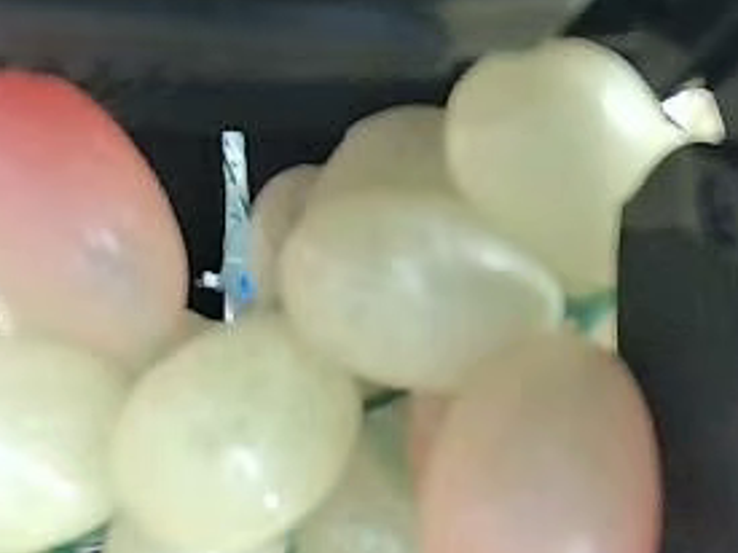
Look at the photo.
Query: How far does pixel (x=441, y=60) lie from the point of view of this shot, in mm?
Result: 65 millimeters.
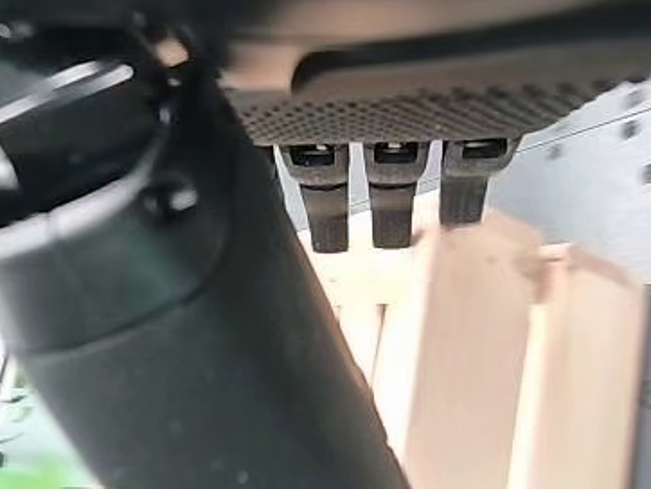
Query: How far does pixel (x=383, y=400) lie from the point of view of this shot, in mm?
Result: 170 millimeters.
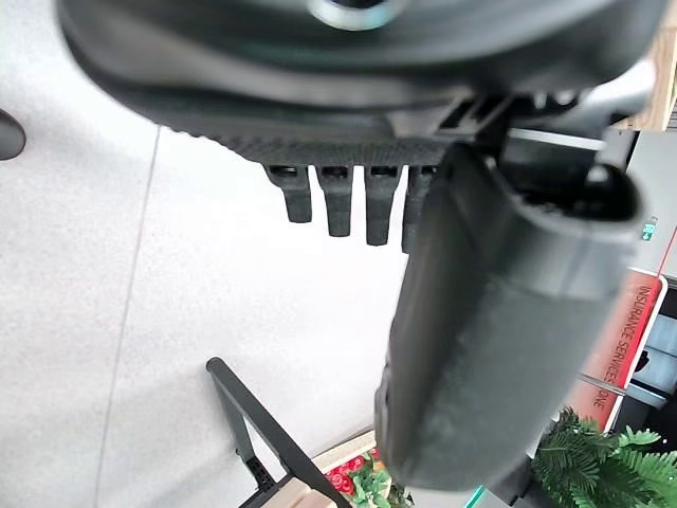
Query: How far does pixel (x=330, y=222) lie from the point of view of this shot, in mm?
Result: 182 millimeters.
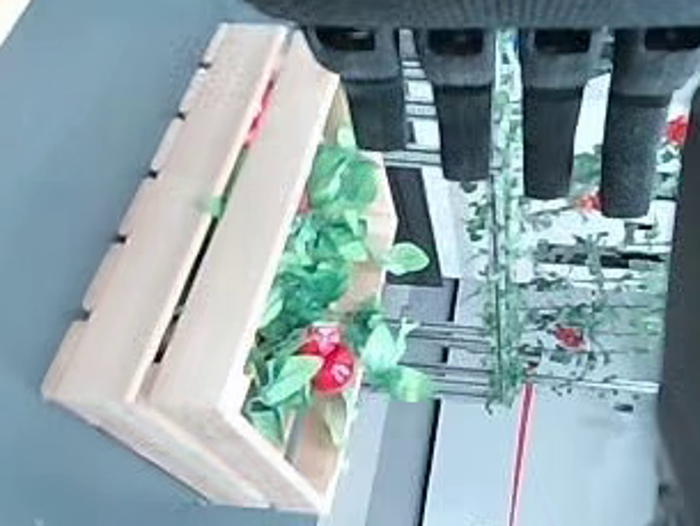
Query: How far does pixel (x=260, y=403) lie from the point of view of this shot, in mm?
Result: 659 millimeters.
